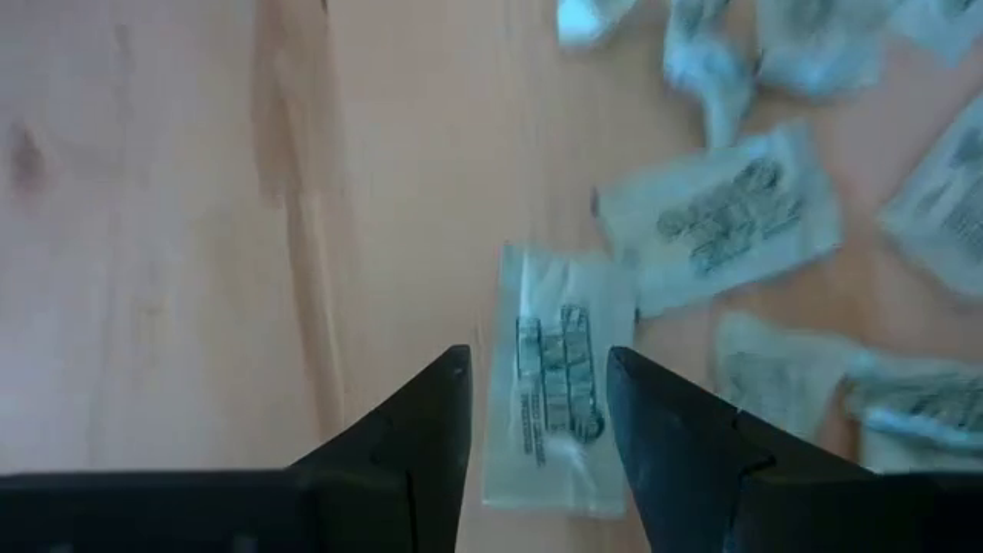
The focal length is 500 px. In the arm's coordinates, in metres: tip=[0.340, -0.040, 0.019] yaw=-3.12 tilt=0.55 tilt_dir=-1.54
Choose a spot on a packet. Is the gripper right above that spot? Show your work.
Packet: at (555, 469)
Where the gripper would land: (537, 369)
Gap right in the picture ~ 0.004 m
Gap up in the picture ~ -0.024 m
Picture right, in the arm's axes = (cos(yaw), sin(yaw)) = (cos(-3.12), sin(-3.12)) = (-1.000, -0.022)
Picture up, in the arm's axes = (-sin(yaw), cos(yaw)) = (0.022, -1.000)
Move = gap right * picture right + gap up * picture up = 0.004 * (-1.000, -0.022) + (-0.024) * (0.022, -1.000) = (-0.005, 0.024) m
New position = tip + move = (0.340, -0.040) + (-0.005, 0.024) = (0.335, -0.016) m
Length of the move = sqrt((-0.005)**2 + 0.024**2) = 0.025 m
Lined up (within 0.02 m)? 0.025 >= 0.02, so no
